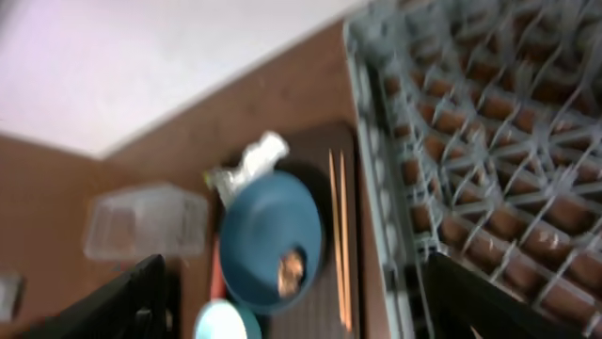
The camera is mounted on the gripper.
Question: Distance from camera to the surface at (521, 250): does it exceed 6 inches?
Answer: Yes

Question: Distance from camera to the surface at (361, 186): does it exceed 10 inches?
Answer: Yes

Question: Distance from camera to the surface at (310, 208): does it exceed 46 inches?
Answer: No

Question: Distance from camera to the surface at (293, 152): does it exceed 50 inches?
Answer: No

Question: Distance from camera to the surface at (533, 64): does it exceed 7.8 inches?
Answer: Yes

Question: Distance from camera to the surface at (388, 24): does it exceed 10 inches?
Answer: Yes

